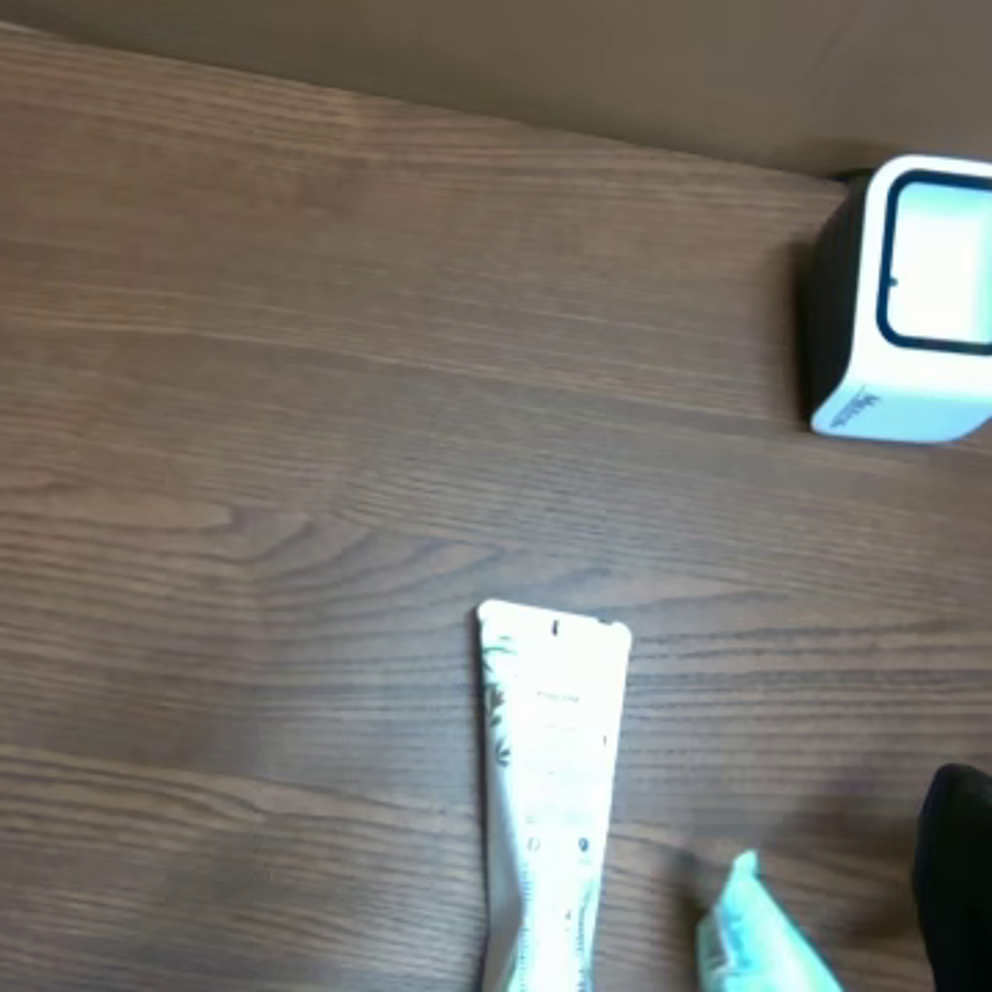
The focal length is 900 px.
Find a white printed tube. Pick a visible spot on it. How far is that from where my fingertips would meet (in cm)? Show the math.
Where the fingertips would meet: pixel (425, 815), depth: about 9.5 cm
White printed tube: pixel (549, 651), depth: about 41.9 cm
Forward = object depth - fingertip depth = 41.9 - 9.5 = 32.4 cm
Right of the fingertips: about 5.5 cm
Down from the fingertips: about 3.8 cm
Total distance = sqrt(forward^2 + right^2 + down^2) = sqrt(32.4^2 + 5.5^2 + 3.8^2) = 33.1 cm
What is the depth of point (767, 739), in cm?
42.9
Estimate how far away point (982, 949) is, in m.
0.082
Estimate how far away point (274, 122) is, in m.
0.503
